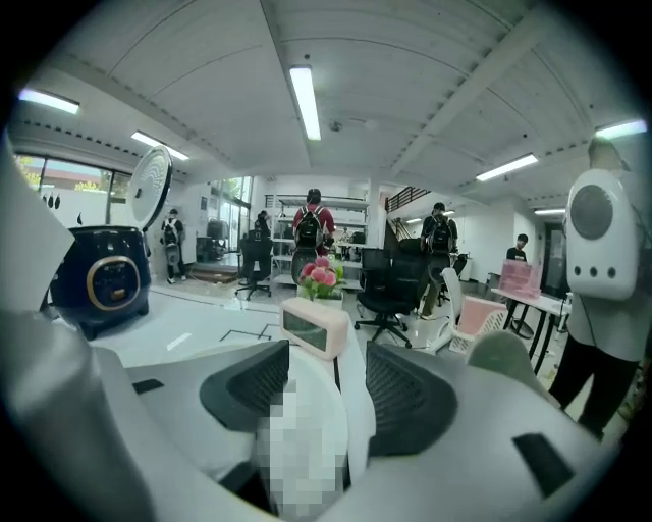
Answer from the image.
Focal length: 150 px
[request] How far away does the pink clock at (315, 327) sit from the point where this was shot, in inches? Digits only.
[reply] 9.7
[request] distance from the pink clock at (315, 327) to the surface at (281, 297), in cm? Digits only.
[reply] 259.3
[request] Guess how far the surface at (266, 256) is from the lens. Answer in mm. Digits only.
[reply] 2481
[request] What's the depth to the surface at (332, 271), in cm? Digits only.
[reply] 33.9
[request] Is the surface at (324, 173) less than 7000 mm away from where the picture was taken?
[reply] yep
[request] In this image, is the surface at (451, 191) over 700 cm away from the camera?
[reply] nope
